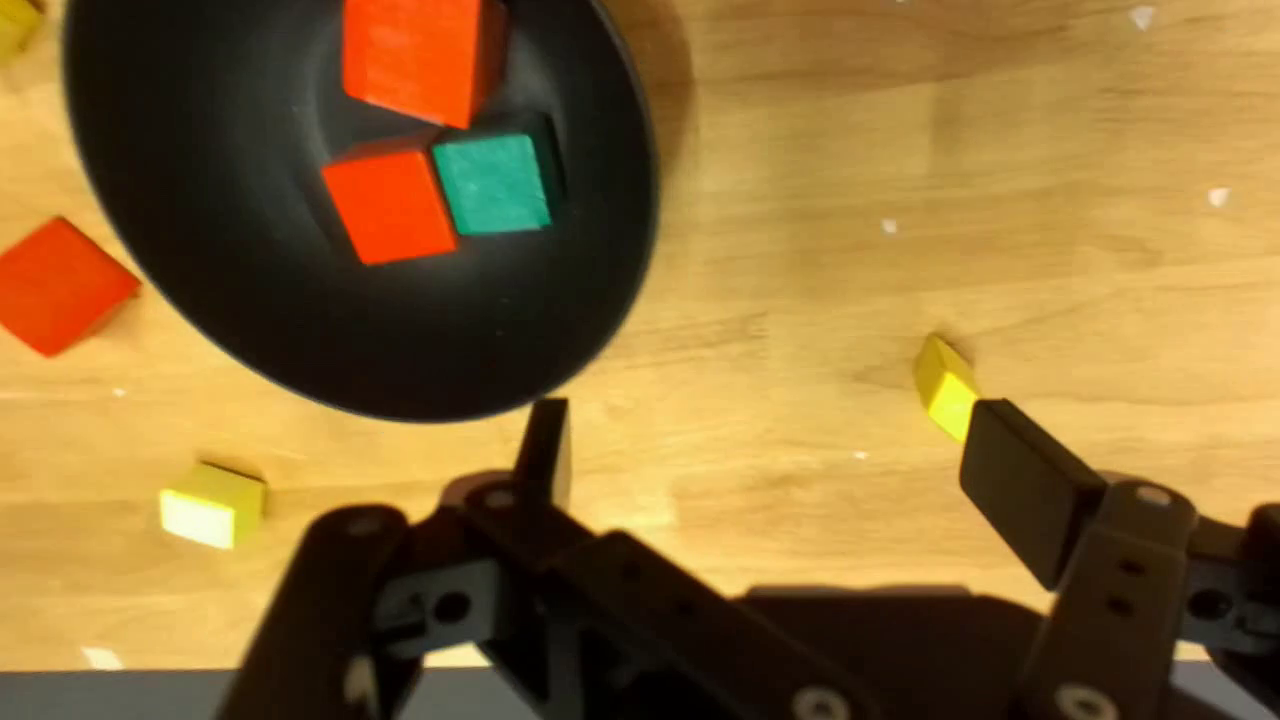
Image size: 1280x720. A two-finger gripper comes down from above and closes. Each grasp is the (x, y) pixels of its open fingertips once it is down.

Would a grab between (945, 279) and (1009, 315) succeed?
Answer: No

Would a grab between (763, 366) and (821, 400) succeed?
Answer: No

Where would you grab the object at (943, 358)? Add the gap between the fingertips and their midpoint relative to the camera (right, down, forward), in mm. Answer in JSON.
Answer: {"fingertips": [[896, 345], [973, 393]], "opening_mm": 38, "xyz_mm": [113, 2, 285]}

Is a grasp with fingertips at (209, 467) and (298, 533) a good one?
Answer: No

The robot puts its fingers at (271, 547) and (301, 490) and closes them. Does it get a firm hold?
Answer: No

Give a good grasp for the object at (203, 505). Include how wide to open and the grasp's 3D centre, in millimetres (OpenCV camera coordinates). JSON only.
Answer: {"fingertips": [[169, 474], [280, 509]], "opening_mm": 57, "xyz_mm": [-210, 64, 370]}

